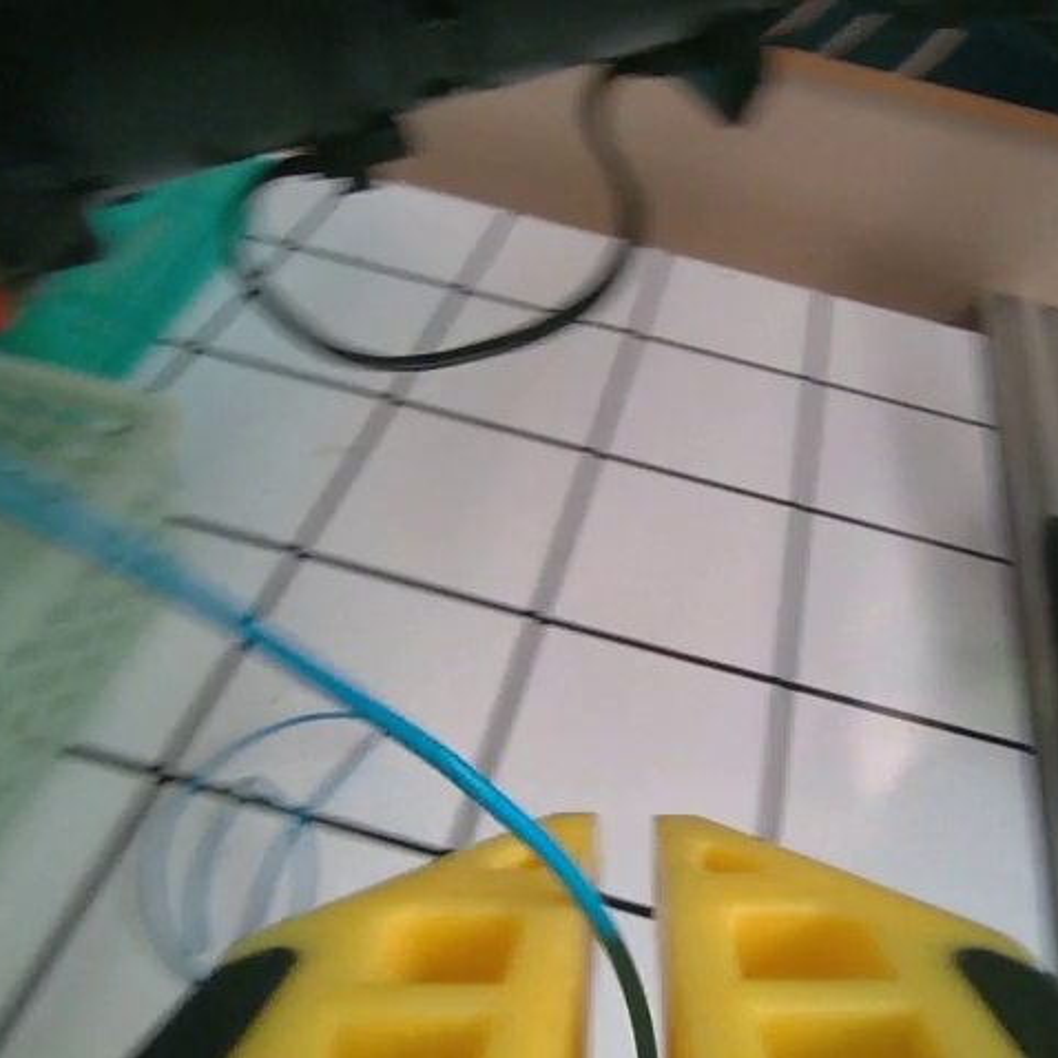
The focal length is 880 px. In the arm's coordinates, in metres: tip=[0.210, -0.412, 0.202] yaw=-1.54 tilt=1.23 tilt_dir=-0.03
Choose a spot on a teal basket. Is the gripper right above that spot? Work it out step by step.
Teal basket: pixel (94, 319)
Where the gripper would land: below the image
Error right in the image ~ -0.182 m
Error up in the image ~ 0.246 m
Image right, in the arm's axes = (cos(yaw), sin(yaw)) = (cos(-1.54), sin(-1.54)) = (0.031, -1.000)
Image up, in the arm's axes = (-sin(yaw), cos(yaw)) = (1.000, 0.031)
Move = error right * image right + error up * image up = -0.182 * (0.031, -1.000) + 0.246 * (1.000, 0.031) = (0.240, 0.190) m
Goal = tip + move = (0.210, -0.412) + (0.240, 0.190) = (0.450, -0.222) m
Distance to move = sqrt(0.240**2 + 0.190**2) = 0.306 m
Lined up (within 0.02 m)? 0.306 >= 0.02, so no
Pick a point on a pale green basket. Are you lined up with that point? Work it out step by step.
Pale green basket: pixel (21, 629)
Where the gripper would land: below the image
Error right in the image ~ -0.137 m
Error up in the image ~ 0.094 m
Image right, in the arm's axes = (cos(yaw), sin(yaw)) = (cos(-1.54), sin(-1.54)) = (0.031, -1.000)
Image up, in the arm's axes = (-sin(yaw), cos(yaw)) = (1.000, 0.031)
Move = error right * image right + error up * image up = -0.137 * (0.031, -1.000) + 0.094 * (1.000, 0.031) = (0.090, 0.140) m
Goal = tip + move = (0.210, -0.412) + (0.090, 0.140) = (0.300, -0.272) m
Distance to move = sqrt(0.090**2 + 0.140**2) = 0.166 m
Lined up (within 0.02 m)? 0.166 >= 0.02, so no
